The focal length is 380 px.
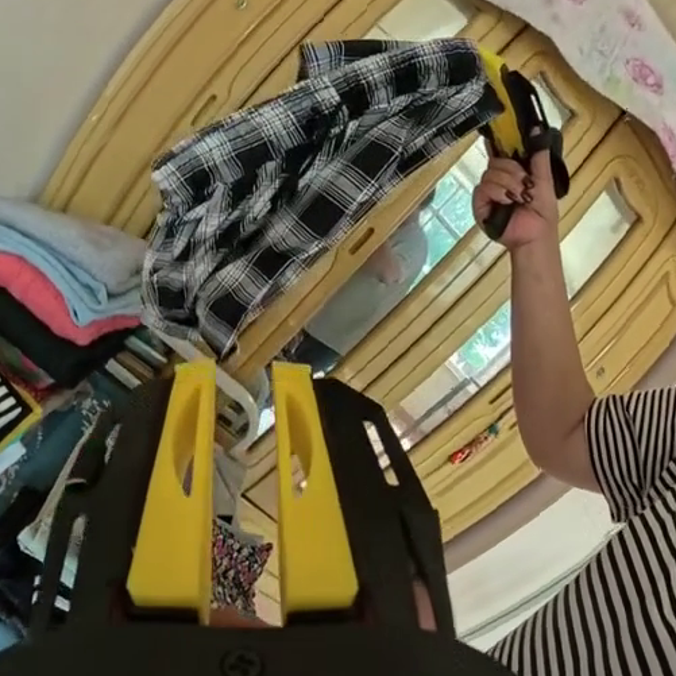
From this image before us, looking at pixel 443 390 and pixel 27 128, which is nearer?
pixel 27 128

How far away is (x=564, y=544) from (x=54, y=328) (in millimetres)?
2090

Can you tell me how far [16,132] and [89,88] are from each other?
1.030ft

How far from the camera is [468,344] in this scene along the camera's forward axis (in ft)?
4.50

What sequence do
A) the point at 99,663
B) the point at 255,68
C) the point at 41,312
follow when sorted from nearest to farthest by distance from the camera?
1. the point at 99,663
2. the point at 41,312
3. the point at 255,68

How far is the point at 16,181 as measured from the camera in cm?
89.7

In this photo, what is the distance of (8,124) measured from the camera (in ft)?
2.34

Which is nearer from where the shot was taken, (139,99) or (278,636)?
(278,636)

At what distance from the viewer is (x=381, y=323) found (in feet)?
4.55

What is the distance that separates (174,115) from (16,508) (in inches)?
47.41

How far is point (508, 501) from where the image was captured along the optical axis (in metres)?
1.46

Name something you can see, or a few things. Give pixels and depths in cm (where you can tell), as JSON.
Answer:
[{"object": "floral garment", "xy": [240, 564], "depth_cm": 69.9}, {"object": "yellow wooden wardrobe", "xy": [386, 315], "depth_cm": 138.1}, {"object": "pink floral cloth", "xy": [588, 24]}]

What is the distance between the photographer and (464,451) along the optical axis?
1356mm

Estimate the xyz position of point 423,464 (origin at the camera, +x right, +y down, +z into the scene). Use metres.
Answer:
(0.331, 0.459, 1.368)

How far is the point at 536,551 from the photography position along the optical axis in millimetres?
1461

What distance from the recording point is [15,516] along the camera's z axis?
542mm

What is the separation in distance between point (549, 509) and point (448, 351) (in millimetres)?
836

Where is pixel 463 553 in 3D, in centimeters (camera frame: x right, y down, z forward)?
(59.1, 89.9, 146.1)
